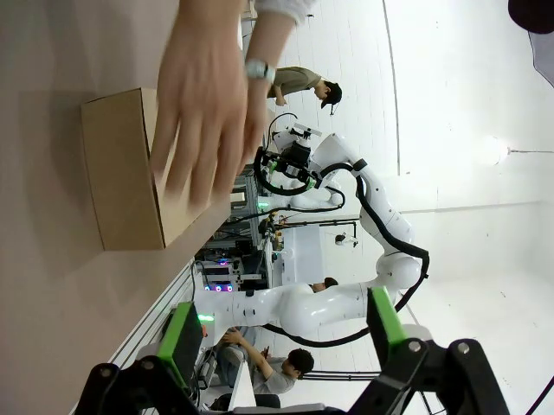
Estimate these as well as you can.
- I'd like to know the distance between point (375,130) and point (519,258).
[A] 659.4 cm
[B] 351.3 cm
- [B]
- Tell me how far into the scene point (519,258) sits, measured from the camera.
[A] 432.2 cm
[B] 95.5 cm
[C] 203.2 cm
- [A]
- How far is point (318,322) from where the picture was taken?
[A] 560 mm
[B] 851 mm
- [B]
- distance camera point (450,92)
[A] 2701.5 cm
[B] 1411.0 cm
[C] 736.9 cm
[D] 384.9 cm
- [D]
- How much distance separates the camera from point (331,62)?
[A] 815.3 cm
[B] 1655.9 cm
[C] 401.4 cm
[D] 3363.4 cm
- [C]
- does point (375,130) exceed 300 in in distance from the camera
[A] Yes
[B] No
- [B]
